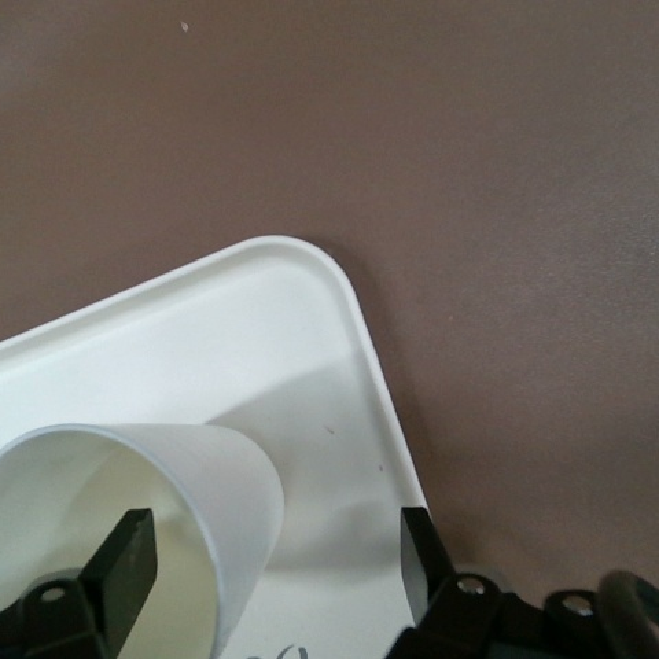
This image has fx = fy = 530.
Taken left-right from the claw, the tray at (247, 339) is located 0.013 metres to the left.
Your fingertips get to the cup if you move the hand 0.069 metres to the left, 0.009 metres up and 0.004 metres back.
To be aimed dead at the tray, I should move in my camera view up.
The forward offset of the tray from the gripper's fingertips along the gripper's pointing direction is 0.048 metres.
